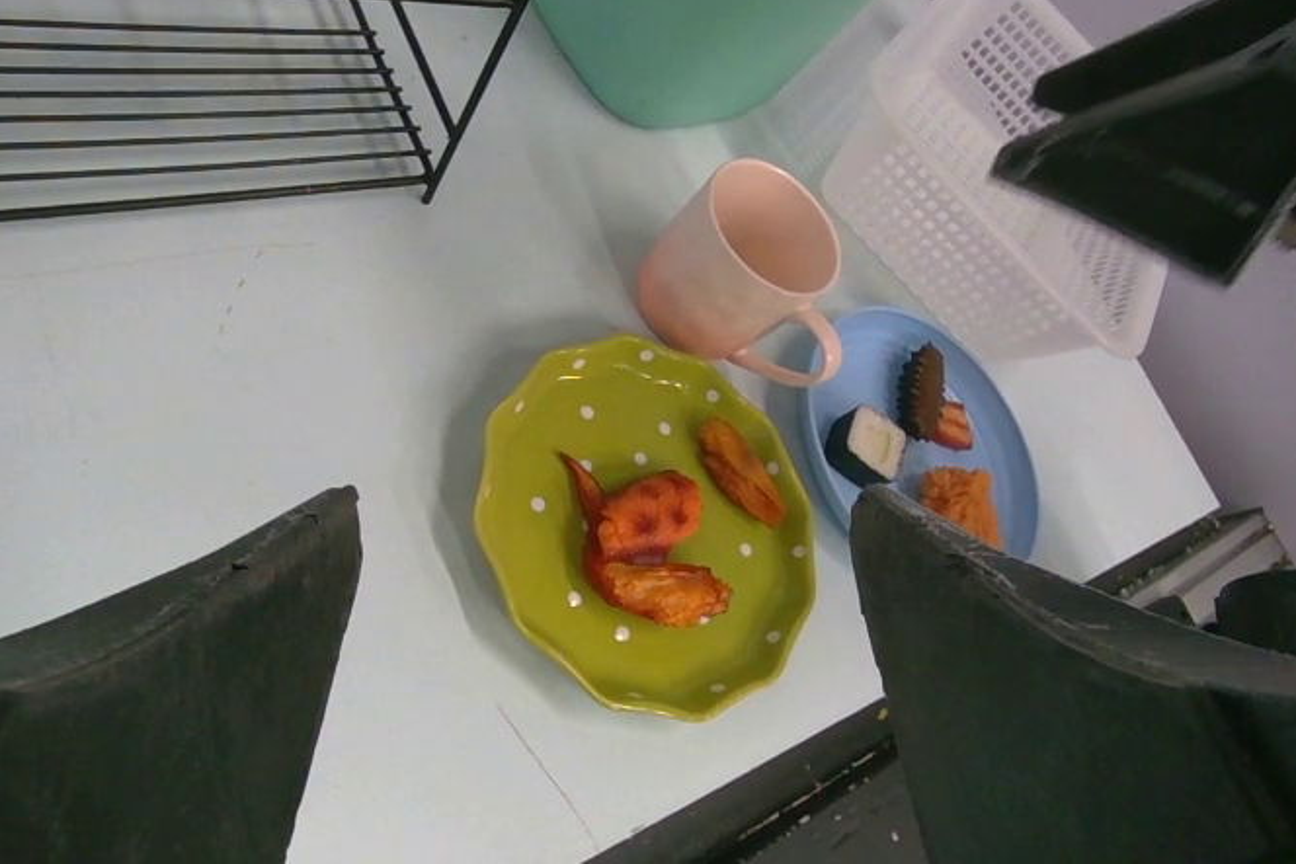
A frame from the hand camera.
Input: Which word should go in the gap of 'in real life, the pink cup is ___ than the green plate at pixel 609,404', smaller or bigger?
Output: smaller
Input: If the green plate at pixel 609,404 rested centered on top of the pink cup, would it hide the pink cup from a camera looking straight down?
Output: yes
